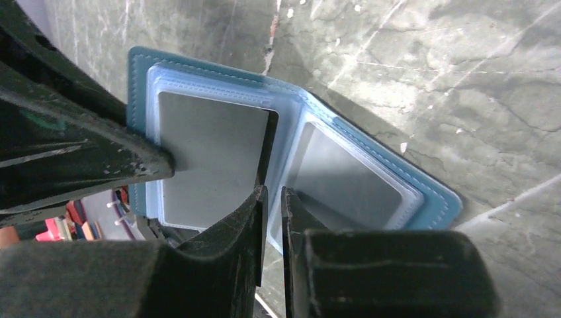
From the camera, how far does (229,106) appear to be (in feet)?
0.423

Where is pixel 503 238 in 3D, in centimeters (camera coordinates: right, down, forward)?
(7.7, 2.8, 10.0)

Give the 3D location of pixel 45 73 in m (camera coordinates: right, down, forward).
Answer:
(-0.109, -0.038, 0.129)

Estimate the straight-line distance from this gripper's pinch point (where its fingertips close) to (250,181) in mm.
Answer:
14

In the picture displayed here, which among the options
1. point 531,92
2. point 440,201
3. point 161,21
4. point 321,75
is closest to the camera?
point 531,92

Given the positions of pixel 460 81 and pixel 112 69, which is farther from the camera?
pixel 112 69

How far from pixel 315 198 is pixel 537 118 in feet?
0.292

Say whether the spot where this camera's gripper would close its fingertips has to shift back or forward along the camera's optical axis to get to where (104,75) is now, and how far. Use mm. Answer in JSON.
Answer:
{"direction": "forward", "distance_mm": 197}

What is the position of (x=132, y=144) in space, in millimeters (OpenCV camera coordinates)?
(-70, -6, 131)

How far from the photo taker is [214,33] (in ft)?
0.590

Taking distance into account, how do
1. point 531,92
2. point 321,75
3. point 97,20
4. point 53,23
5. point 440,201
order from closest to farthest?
point 531,92 < point 440,201 < point 321,75 < point 97,20 < point 53,23

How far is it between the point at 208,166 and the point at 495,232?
0.125m

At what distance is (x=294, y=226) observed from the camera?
9.3 cm

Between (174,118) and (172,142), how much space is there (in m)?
0.013

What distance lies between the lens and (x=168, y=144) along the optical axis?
0.140 metres

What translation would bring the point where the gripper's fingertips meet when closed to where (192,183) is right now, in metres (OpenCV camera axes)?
(-0.044, -0.005, 0.003)

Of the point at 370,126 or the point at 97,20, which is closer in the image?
the point at 370,126

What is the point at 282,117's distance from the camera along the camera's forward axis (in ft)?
0.436

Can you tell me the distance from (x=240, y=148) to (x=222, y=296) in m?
0.088

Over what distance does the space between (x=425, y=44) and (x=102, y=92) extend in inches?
5.68

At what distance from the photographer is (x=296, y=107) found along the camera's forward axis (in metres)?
0.133

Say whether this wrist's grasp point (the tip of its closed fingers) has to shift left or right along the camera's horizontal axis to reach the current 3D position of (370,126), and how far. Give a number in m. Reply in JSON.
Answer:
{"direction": "right", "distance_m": 0.042}

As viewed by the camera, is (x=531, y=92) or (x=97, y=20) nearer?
(x=531, y=92)

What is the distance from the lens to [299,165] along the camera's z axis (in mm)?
143

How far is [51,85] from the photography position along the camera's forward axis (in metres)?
0.132

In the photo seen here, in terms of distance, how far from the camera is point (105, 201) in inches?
19.02

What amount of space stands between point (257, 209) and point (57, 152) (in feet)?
0.308
